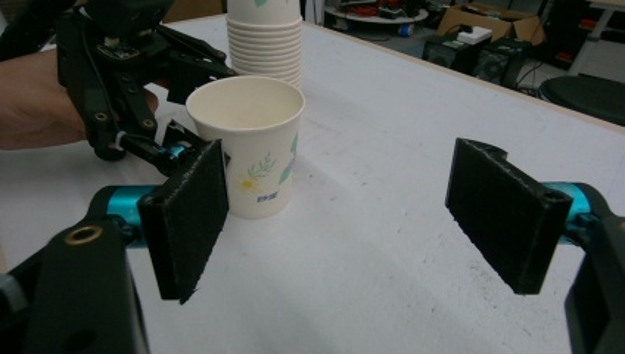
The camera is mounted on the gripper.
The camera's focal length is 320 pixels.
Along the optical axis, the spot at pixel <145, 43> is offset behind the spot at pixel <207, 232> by 11.6 centimetres.
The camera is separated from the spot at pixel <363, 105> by 37.1 centimetres.
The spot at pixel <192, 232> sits 8.4 centimetres from the camera.
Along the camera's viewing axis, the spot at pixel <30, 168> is 26.4 centimetres out.
